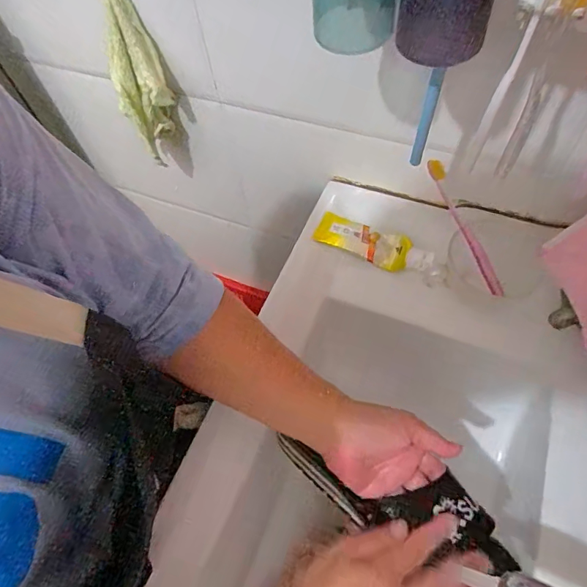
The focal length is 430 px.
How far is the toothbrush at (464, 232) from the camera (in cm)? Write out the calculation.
Edges: (430, 159), (499, 297)
Actual span across the view ≈ 18.2 cm
Apparent span = sqrt((499 - 430)^2 + (297 - 159)^2) = 154 px
Distance from the camera = focal length * actual span / apparent span = 430 * 18.2 / 154 = 50.8 cm
